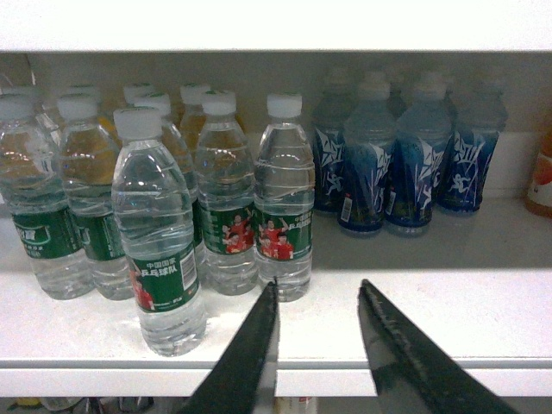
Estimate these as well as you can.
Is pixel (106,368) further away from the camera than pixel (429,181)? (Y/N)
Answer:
N.
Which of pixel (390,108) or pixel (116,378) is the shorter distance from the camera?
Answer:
Pixel (116,378) is closest.
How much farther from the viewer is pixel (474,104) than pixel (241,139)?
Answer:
Looks like 14.8 centimeters.
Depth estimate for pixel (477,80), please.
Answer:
Looks like 48.0 centimeters.
